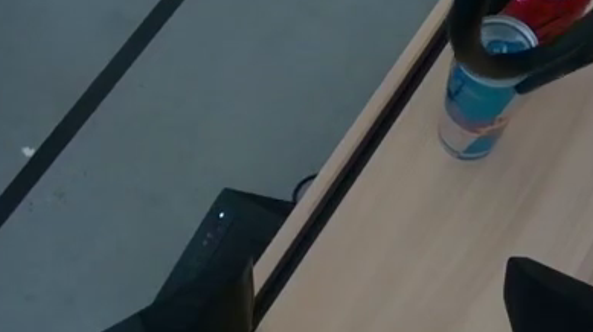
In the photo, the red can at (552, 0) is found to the right of the gripper.
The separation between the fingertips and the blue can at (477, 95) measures 0.244m.
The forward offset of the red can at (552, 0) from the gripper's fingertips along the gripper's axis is 0.265m.
